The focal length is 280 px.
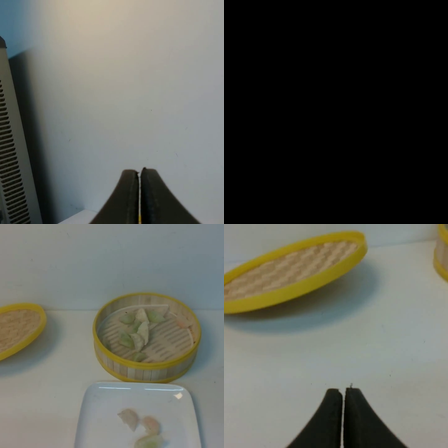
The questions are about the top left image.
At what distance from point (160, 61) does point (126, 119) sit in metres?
0.194

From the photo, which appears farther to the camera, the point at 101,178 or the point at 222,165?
the point at 101,178

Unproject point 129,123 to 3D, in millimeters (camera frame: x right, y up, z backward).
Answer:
(49, -31, -762)

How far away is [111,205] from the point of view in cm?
8.7

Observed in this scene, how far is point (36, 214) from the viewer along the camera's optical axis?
3.746 ft

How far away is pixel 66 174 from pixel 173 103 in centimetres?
56.2

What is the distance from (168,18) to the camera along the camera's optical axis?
611 mm

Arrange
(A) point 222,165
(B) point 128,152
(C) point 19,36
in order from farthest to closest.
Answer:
(C) point 19,36 > (B) point 128,152 > (A) point 222,165

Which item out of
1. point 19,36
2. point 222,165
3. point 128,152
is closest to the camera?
point 222,165

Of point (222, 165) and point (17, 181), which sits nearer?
point (222, 165)

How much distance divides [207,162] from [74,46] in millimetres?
498

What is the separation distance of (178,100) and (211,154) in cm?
14.1

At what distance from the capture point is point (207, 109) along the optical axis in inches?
23.47

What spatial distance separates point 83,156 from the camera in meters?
0.944

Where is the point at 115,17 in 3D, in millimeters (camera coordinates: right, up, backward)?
(9, 236, -713)

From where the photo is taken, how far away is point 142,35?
0.667 metres

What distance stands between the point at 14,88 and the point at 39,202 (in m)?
0.508

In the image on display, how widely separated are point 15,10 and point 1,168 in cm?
55.7

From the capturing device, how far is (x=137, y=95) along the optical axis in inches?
28.42

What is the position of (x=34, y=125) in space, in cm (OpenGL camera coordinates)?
(-29.7, -5.4, -111.0)

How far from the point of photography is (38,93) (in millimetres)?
1039

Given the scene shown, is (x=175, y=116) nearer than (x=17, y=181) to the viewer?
Yes

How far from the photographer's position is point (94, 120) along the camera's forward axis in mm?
861
